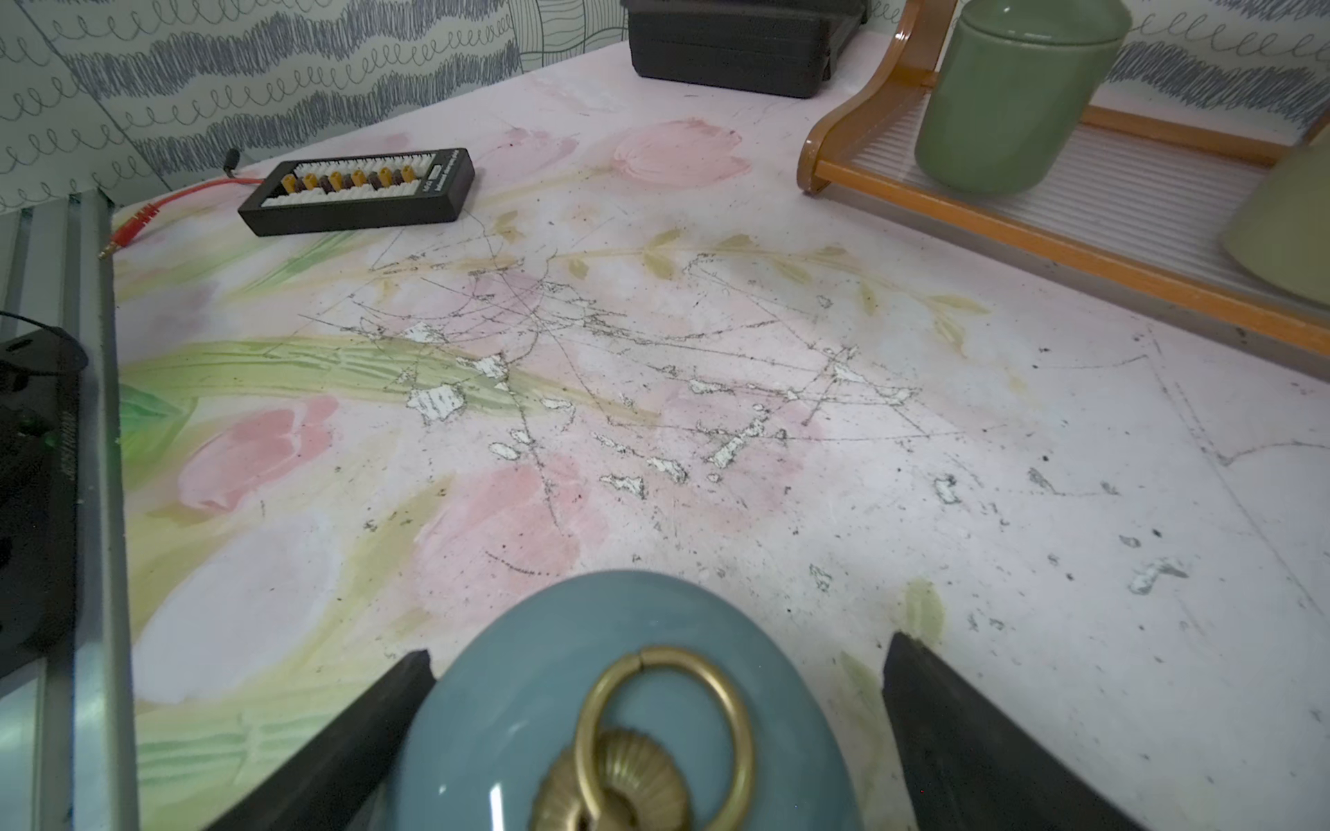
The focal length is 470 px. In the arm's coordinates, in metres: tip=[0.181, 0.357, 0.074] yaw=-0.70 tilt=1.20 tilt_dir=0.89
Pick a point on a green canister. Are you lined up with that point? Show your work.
Green canister: at (1032, 53)
Going straight down, the gripper lands at: (661, 671)
Gap right in the picture ≈ 0.177 m
Gap up in the picture ≈ 0.240 m
Picture right, in the arm's axes = (cos(yaw), sin(yaw)) = (cos(-0.70), sin(-0.70)) = (0.765, -0.644)
Picture up, in the arm's axes = (-sin(yaw), cos(yaw)) = (0.644, 0.765)
Move = gap right · picture right + gap up · picture up = 0.177 · (0.765, -0.644) + 0.240 · (0.644, 0.765) = (0.290, 0.070) m
Target = tip + move = (0.181, 0.357) + (0.290, 0.070) = (0.471, 0.427) m
Distance to move = √(0.290² + 0.070²) = 0.298 m
Lined up (within 0.02 m)? 0.298 ≥ 0.02, so no
